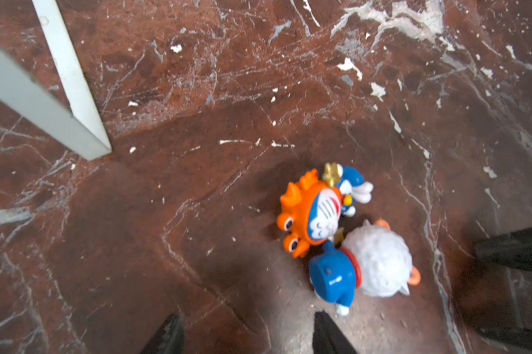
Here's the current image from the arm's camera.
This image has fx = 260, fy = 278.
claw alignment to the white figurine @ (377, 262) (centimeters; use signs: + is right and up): [+5.7, +0.7]
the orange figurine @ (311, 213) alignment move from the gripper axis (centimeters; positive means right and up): [+2.9, +2.3]
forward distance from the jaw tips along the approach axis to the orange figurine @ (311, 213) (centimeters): 3.5
